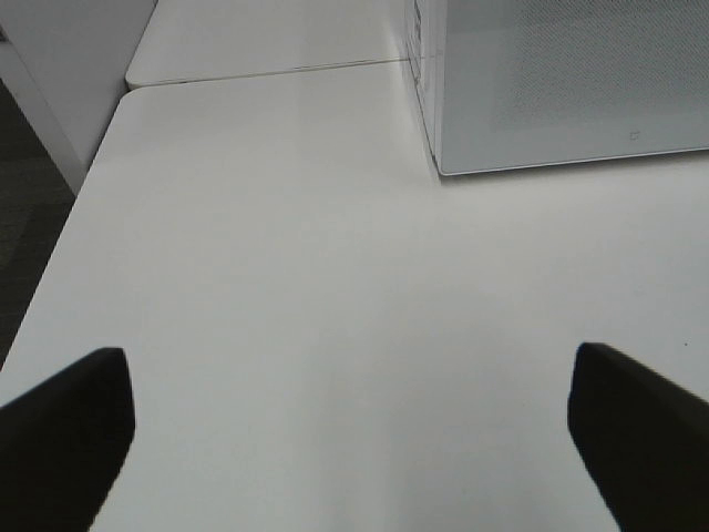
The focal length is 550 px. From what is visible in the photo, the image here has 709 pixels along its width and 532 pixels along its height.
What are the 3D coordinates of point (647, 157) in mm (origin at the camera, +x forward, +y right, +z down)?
(522, 279, -79)

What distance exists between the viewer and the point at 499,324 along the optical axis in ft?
1.36

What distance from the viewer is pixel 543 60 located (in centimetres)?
43.1

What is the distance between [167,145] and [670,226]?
0.50m

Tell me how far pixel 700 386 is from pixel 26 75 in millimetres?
615

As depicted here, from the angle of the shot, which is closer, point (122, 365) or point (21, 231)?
point (122, 365)

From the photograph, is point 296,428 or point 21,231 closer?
point 296,428

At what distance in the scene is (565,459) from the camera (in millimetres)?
347

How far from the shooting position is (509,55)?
427 millimetres

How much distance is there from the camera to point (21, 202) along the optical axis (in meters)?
1.66

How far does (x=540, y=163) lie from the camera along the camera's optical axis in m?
0.51

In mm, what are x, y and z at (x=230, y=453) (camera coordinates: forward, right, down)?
(368, -81, 142)

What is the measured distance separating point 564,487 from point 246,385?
0.22m

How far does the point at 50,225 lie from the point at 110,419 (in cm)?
167.9

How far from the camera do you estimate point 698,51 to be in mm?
433

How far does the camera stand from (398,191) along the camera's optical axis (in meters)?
0.52

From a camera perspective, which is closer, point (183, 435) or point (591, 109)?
point (183, 435)
